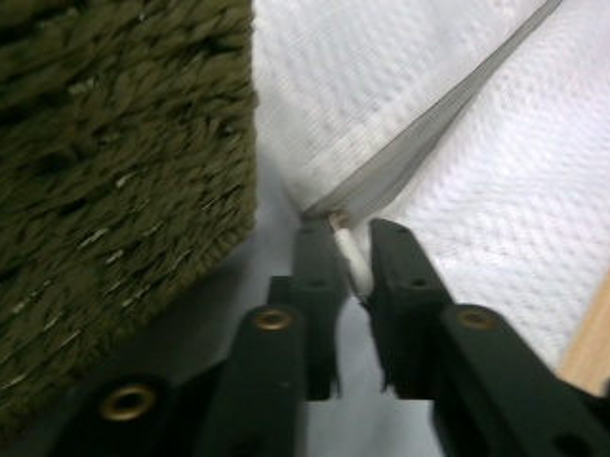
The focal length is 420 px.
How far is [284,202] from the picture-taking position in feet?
0.430

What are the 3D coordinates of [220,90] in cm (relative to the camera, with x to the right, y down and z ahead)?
(-1.5, -2.4, 7.2)

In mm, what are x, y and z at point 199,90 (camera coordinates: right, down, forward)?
(-18, -23, 69)

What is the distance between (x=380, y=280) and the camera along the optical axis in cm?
8.3

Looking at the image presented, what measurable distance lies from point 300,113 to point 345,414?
0.334 ft

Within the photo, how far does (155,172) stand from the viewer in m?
0.076

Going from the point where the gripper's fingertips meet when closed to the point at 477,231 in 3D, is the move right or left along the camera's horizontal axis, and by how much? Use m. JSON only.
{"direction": "right", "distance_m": 0.048}

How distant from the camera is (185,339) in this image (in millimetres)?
118

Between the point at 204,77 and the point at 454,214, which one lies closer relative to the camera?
the point at 204,77

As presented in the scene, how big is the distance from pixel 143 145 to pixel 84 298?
0.036 m

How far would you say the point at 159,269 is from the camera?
10.1cm

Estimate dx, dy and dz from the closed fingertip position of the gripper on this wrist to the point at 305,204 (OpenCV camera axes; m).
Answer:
(-0.011, -0.015, 0.013)

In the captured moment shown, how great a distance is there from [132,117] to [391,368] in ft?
0.200

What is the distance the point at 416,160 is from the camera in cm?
15.7

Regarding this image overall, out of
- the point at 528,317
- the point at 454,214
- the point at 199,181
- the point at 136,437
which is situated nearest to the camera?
the point at 136,437

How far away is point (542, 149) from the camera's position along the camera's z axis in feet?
0.555

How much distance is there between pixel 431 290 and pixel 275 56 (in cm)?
12.6

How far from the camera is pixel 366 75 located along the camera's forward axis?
0.162 m

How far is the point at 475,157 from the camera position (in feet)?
0.530

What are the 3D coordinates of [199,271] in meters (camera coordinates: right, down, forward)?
(-0.030, 0.012, 0.120)

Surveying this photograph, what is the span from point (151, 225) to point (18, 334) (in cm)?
3.0

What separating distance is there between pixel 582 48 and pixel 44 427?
0.842 feet

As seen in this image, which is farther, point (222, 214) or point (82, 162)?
point (222, 214)

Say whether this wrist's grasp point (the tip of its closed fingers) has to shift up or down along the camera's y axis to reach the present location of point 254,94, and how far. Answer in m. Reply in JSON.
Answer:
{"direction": "up", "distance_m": 0.034}

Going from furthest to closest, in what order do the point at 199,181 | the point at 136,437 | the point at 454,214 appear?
1. the point at 454,214
2. the point at 199,181
3. the point at 136,437

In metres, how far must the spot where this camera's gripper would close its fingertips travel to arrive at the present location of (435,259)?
0.036

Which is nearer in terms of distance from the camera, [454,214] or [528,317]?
[528,317]
